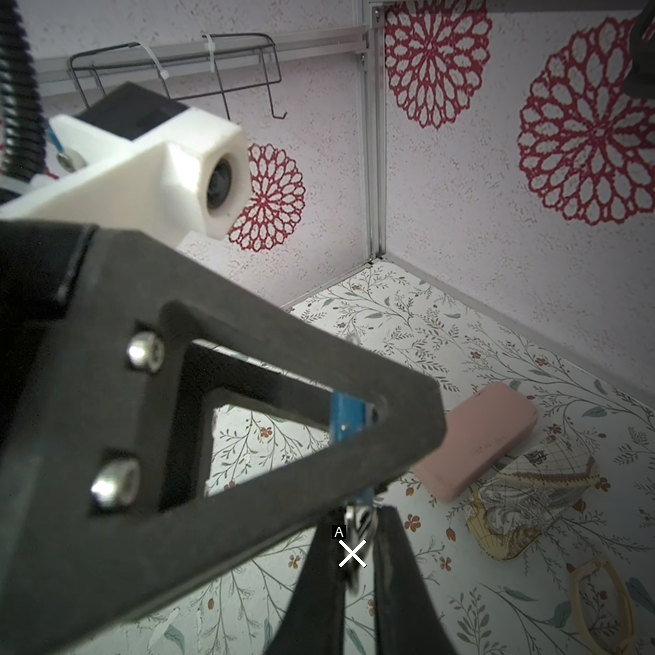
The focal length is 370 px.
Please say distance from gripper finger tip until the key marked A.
1.4 centimetres

